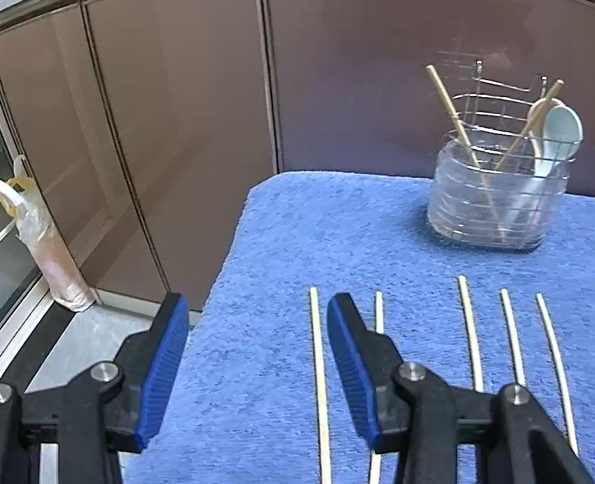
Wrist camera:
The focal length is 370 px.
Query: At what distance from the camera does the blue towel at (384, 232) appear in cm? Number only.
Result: 38.6
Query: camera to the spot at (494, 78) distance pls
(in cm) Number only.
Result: 35.7
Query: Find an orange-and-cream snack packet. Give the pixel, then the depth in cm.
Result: Orange-and-cream snack packet not found.
